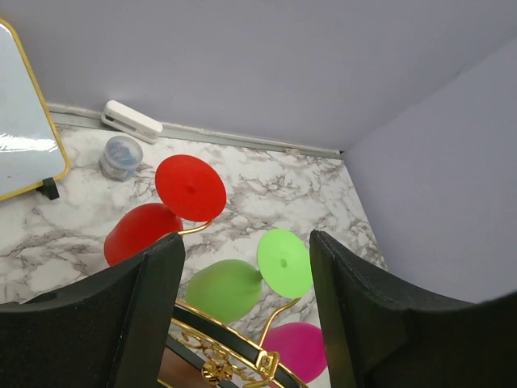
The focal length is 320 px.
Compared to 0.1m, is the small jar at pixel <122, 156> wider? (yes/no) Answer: No.
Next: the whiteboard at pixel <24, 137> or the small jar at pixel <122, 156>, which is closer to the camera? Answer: The whiteboard.
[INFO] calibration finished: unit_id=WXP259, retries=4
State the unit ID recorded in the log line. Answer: WXP259
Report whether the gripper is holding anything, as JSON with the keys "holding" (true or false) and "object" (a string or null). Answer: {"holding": false, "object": null}
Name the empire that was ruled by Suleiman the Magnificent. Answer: The Ottoman Empire
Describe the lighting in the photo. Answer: Soft, fairly even indoor light
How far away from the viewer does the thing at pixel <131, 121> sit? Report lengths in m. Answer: Approximately 0.573m.
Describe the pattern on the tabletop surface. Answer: White marble with grey veins
